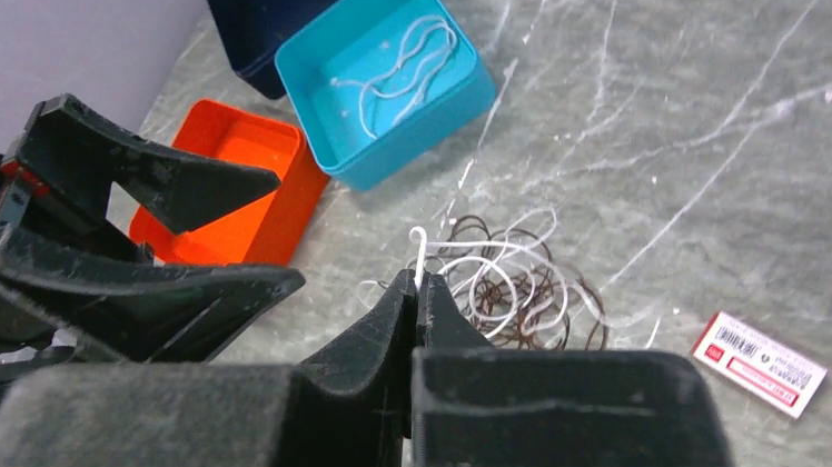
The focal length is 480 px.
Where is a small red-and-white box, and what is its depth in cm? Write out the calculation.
Location: (752, 359)
Endpoints: (744, 387), (771, 339)
Size in pixels = √((771 − 744)² + (387 − 339)²) = 55 px
Physical size ≈ 3.8 cm
Distance = focal length × physical size ÷ size in pixels = 480 × 3.8 ÷ 55 = 33.2 cm
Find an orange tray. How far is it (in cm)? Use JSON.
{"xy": [225, 133], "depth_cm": 60.4}
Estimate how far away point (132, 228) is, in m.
0.535
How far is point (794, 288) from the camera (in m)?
0.340
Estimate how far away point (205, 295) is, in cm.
22.2
